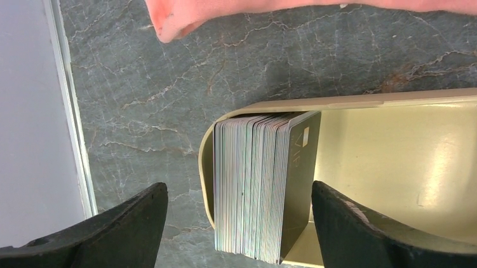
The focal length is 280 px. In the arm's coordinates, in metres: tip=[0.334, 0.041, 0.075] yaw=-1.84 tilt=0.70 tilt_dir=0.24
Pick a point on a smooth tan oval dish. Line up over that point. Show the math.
Smooth tan oval dish: at (412, 154)
Spot straight below the gripper: (242, 183)
Offset right in the image ≈ 0.091 m
Offset up in the image ≈ 0.012 m
Image right, in the arm's axes = (cos(yaw), sin(yaw)) = (cos(-1.84), sin(-1.84)) = (-0.266, -0.964)
Image up, in the arm's axes = (-sin(yaw), cos(yaw)) = (0.964, -0.266)
Move = offset right × image right + offset up × image up = 0.091 × (-0.266, -0.964) + 0.012 × (0.964, -0.266) = (-0.013, -0.091) m
Goal = tip + move = (0.334, 0.041) + (-0.013, -0.091) = (0.321, -0.050) m
Length of the move = √((-0.013)² + (-0.091)²) = 0.092 m
Lined up before the move (within 0.02 m)? 0.092 ≥ 0.02, so no
